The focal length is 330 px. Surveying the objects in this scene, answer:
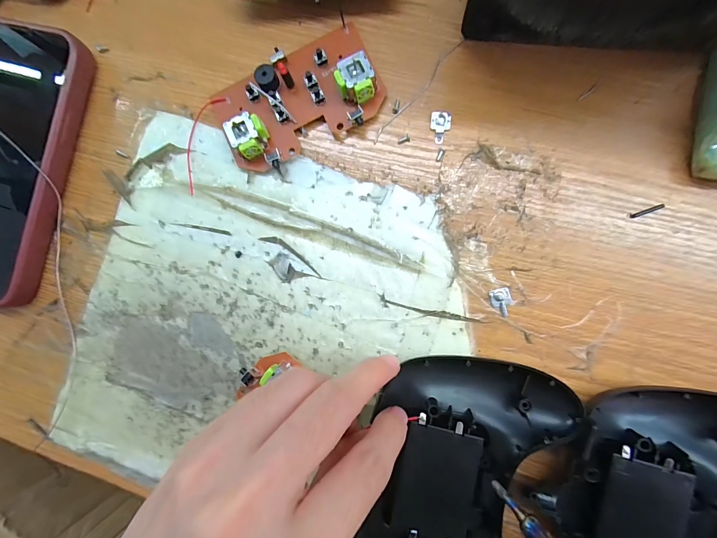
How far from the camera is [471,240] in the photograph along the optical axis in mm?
175

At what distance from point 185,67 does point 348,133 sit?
0.11m

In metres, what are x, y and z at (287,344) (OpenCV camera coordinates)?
(-0.039, 0.041, 0.184)

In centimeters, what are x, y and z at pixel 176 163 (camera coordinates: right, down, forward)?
(-10.7, -6.1, 19.5)

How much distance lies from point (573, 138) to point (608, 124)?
0.059ft

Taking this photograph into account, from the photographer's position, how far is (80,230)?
202mm

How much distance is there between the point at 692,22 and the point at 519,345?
0.17 m

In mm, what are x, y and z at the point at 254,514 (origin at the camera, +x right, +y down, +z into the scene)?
(-28, 66, 90)

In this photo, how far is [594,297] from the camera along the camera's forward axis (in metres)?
0.17

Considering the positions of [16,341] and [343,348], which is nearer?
[343,348]

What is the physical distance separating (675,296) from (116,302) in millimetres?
298

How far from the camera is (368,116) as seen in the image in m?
0.18

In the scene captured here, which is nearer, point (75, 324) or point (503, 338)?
point (503, 338)

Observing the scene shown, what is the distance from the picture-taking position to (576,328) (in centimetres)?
16.7

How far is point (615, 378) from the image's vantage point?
6.45 inches

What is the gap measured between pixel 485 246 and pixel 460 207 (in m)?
0.02

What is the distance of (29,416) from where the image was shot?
20.0 centimetres

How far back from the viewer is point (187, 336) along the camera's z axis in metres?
0.19

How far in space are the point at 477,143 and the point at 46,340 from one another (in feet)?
0.91

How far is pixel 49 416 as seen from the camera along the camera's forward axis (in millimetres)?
199

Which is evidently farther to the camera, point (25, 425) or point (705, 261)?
point (25, 425)
